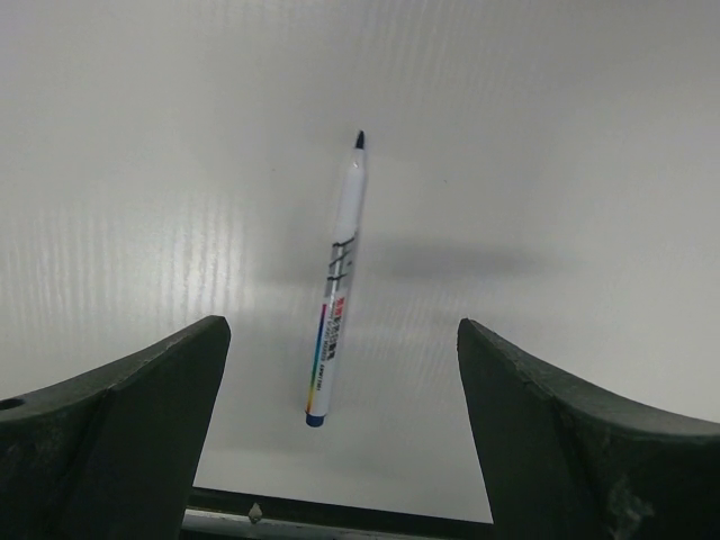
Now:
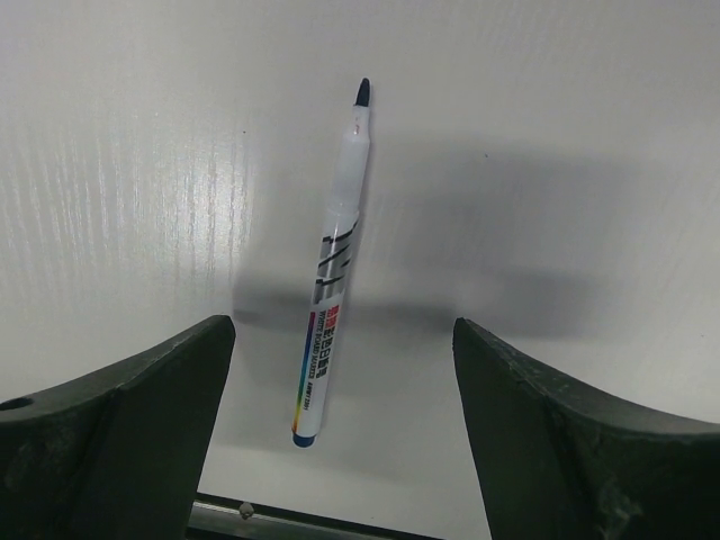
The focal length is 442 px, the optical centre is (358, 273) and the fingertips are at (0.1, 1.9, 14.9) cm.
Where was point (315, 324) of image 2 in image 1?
[326, 313]
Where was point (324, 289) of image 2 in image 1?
[333, 284]
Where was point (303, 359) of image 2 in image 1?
[316, 345]
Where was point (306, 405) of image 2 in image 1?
[318, 386]
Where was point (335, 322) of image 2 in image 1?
[341, 312]
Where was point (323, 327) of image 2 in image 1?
[332, 315]
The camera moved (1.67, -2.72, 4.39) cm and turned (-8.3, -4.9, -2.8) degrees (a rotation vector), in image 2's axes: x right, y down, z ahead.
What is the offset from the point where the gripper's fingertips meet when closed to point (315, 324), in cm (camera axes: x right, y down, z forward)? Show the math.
In image 1: (326, 313)
Lens distortion: small
With the camera's turn undone = (326, 313) rotated by (8.3, 4.9, 2.8) degrees = (364, 248)
Parallax in y = 248 − 324 = -76 px
Pixels from centre = 248 − 273 = -25 px
Depth = (focal length × move down − pixels from centre × move ahead) / parallax = (442 × (-2.72) − (-25) × 4.39) / (-76) = (-1202.24 − (-109.75)) / (-76) = -1092.49 / (-76) = 14.4 cm
Right of the camera = (x − centre x) × depth / focal length = (315 − 358) × 14.4 / 442 = -1.4 cm
Down from the camera = (y − centre y) × depth / focal length = (324 − 273) × 14.4 / 442 = 1.7 cm
From the fingertips = (right, down, depth) − fingertips = (-1.4, 1.7, 14.4) − (0.1, 1.9, 14.9) = (-1.5, -0.2, -0.5) cm
Between the fingers? yes
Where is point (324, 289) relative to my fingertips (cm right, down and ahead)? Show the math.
In image 1: (333, 284)
Lens distortion: small
With the camera's turn undone = (333, 284) rotated by (8.3, 4.9, 2.8) degrees = (372, 219)
Parallax in y = 219 − 289 = -70 px
Pixels from centre = 219 − 273 = -54 px
Depth = (focal length × move down − pixels from centre × move ahead) / parallax = (442 × (-2.72) − (-54) × 4.39) / (-70) = (-1202.24 − (-237.06)) / (-70) = -965.18 / (-70) = 13.8 cm
Right of the camera = (x − centre x) × depth / focal length = (324 − 358) × 13.8 / 442 = -1.1 cm
Down from the camera = (y − centre y) × depth / focal length = (289 − 273) × 13.8 / 442 = 0.5 cm
From the fingertips = (right, down, depth) − fingertips = (-1.1, 0.5, 13.8) − (0.1, 1.9, 14.9) = (-1.2, -1.4, -1.1) cm
Between the fingers? maybe
